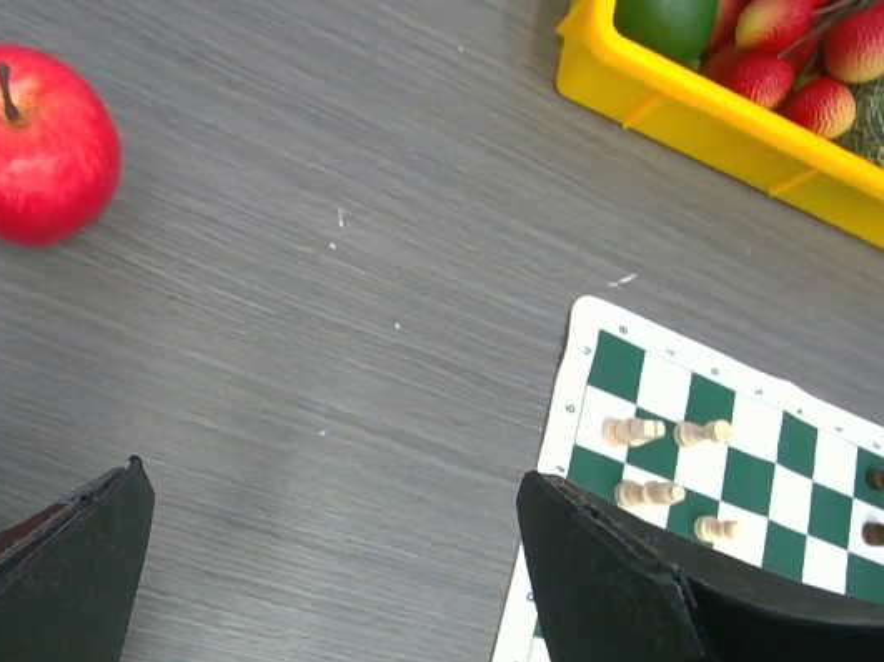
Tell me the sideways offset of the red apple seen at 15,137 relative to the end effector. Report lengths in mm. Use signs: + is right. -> -123
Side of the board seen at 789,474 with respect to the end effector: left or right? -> right
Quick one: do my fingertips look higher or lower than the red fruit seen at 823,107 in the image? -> lower
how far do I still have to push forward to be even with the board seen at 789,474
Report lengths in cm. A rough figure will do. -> 15
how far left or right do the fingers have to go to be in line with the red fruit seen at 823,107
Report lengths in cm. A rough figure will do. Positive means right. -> 29
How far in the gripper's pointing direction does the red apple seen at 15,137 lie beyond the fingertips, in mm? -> 153
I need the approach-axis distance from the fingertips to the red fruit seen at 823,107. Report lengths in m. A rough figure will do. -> 0.31
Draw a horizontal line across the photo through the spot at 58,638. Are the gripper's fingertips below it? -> no
